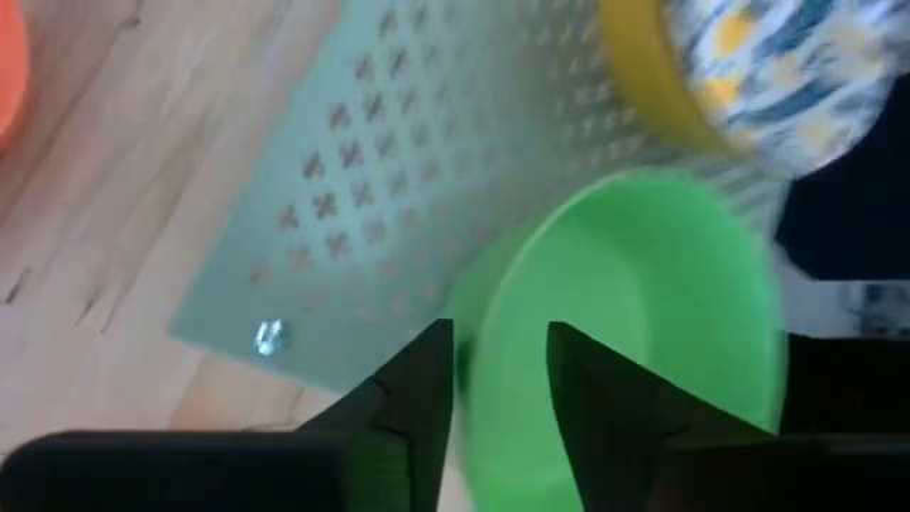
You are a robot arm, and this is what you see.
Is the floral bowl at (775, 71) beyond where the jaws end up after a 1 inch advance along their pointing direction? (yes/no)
Yes
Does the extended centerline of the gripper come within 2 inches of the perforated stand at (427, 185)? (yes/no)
Yes
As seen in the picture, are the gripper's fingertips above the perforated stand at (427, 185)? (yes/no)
No
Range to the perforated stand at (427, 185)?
5.5 inches
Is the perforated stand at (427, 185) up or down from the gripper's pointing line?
Up
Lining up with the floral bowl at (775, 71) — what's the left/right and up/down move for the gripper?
Right 3.2 inches, up 2.4 inches
